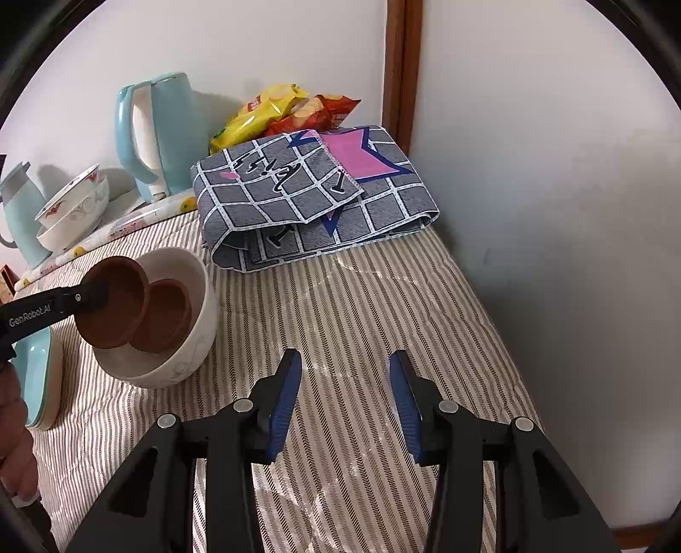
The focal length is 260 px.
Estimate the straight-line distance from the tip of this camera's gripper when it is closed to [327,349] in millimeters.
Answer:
76

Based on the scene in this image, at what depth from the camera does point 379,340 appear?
0.687ft

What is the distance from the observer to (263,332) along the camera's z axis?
21.1 centimetres

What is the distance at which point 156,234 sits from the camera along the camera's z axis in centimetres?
29.2

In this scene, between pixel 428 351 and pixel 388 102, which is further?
pixel 388 102

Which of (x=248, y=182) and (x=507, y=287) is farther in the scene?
(x=507, y=287)

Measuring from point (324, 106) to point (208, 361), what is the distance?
1.123 ft

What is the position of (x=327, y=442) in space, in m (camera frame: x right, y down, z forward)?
(-0.013, 0.106, 0.159)

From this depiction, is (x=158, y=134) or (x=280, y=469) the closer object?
(x=280, y=469)

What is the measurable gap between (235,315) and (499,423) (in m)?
0.215

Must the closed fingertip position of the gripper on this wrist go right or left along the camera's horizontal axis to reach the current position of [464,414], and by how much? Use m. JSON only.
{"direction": "right", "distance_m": 0.036}

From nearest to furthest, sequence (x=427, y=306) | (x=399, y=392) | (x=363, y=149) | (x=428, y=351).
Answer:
(x=399, y=392) → (x=428, y=351) → (x=427, y=306) → (x=363, y=149)

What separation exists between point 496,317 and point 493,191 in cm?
19.5

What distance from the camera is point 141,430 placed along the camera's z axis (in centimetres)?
14.6

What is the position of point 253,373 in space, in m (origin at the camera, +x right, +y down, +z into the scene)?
(-0.072, 0.066, 0.189)

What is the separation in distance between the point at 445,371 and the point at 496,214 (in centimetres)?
25.4

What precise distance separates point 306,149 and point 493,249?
298 mm

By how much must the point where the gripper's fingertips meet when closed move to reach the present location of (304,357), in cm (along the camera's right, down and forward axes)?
(-3.3, 1.6, 7.0)

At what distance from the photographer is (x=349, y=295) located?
23.6 centimetres

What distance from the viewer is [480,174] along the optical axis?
12.82 inches

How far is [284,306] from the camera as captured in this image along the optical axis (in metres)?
0.227

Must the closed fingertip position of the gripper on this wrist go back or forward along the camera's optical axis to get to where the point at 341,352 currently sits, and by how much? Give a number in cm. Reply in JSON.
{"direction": "forward", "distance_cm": 7.3}

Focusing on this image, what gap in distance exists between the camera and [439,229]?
48.1 centimetres

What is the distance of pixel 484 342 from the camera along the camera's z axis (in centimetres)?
20.7

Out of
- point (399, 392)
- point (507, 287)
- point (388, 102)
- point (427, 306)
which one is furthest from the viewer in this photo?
point (388, 102)

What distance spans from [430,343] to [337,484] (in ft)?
0.436

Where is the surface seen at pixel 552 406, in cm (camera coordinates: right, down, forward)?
(28.5, 16.0, 25.0)
